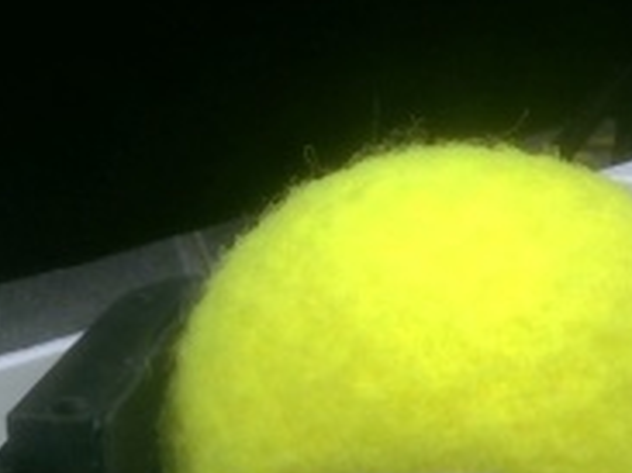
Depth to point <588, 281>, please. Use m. From the lens, point <588, 281> is about 0.066 metres away.
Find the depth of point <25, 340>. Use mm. In this image, the depth of point <25, 340> is roughly 1355 millimetres.
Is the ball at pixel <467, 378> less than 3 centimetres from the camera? no
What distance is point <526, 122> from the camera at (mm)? Point <526, 122> sits 1360 millimetres from the camera.
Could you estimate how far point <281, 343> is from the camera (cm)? The distance from the camera to point <281, 343> is 6.9 centimetres.
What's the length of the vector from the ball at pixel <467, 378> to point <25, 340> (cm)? The ball at pixel <467, 378> and point <25, 340> are 140.4 centimetres apart.
